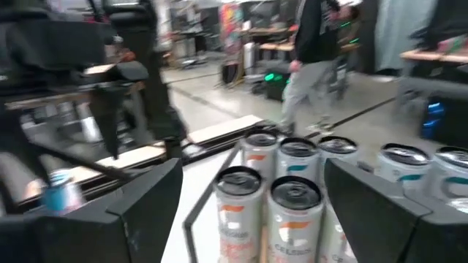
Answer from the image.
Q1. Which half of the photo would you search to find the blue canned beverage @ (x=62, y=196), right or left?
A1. Left.

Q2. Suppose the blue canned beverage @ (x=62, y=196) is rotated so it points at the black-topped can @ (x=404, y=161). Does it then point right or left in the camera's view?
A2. Right.

